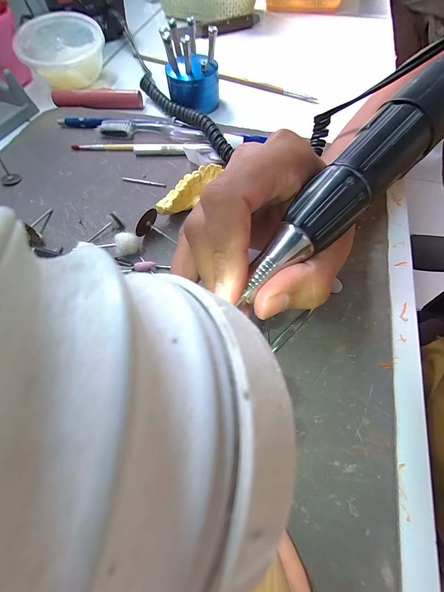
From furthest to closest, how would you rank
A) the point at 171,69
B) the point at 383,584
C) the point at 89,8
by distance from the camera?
the point at 89,8 > the point at 171,69 > the point at 383,584

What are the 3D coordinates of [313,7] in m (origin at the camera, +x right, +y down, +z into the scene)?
(0.155, -0.490, 0.438)

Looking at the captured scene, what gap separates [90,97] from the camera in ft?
1.002

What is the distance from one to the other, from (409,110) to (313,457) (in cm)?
17.2

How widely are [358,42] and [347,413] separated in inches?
25.84

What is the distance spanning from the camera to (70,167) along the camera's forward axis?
260 mm

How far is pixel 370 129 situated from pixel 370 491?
0.176 meters

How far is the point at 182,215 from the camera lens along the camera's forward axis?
0.227 metres

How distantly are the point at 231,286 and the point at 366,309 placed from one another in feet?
0.424

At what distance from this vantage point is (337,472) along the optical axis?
139 millimetres

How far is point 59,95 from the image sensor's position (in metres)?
0.305

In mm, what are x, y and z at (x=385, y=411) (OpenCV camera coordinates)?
(97, 68, 152)

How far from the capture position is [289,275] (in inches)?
4.18

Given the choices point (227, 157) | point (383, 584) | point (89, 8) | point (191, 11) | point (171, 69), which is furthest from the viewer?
point (191, 11)

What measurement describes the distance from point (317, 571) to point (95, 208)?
28.7 centimetres

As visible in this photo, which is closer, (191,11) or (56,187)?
(56,187)

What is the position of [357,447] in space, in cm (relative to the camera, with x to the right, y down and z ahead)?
(7.6, 8.5, 14.5)

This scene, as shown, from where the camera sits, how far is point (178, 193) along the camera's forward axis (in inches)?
8.44

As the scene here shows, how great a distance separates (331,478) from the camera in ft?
0.454

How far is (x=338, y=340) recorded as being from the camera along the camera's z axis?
17.2cm

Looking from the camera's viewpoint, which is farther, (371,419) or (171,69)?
(171,69)

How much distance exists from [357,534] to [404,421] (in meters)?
0.065

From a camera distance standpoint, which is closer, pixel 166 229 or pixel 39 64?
pixel 166 229
